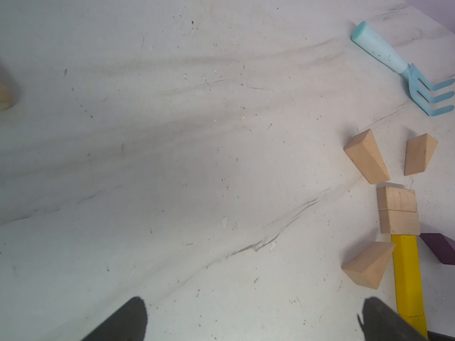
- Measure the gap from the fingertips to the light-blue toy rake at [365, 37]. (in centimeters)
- The light-blue toy rake at [365, 37] sits 37.9 centimeters from the gripper's fingertips.
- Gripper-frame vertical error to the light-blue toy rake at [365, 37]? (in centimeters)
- In the gripper frame, the vertical correction needed to align with the light-blue toy rake at [365, 37] is 12.5 centimeters up.
